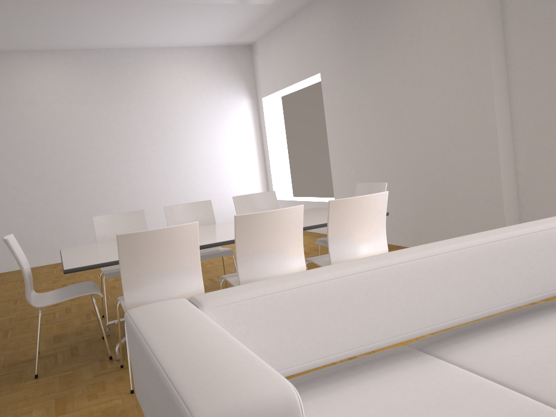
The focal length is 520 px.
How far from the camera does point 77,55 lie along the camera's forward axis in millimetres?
8771

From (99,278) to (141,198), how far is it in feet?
8.75

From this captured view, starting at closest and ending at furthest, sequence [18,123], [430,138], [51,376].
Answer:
[51,376] < [430,138] < [18,123]

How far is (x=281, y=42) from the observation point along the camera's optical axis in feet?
28.8

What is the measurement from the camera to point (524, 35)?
4.67 meters

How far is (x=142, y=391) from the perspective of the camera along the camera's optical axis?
52.3 inches

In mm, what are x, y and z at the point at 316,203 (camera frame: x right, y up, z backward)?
(617, 77, -8469)

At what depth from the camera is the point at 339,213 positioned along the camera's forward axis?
3.50 metres

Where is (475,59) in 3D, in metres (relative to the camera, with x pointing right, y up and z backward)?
(1.89, 1.43, -5.00)

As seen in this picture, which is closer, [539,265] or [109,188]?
[539,265]

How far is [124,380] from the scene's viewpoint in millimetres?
3238

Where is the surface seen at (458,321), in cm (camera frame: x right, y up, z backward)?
(60, -38, -175)

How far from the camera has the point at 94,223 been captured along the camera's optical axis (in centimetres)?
479

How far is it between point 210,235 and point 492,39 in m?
3.17

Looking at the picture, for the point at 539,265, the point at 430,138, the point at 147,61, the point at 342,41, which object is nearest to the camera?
the point at 539,265

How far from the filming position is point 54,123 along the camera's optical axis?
8665 mm

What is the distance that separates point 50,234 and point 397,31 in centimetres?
631

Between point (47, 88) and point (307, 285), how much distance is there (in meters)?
8.33

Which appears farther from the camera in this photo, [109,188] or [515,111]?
[109,188]

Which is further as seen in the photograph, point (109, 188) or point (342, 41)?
point (109, 188)

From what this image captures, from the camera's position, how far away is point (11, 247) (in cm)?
341

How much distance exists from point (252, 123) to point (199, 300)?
877cm

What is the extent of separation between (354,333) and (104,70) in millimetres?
8475
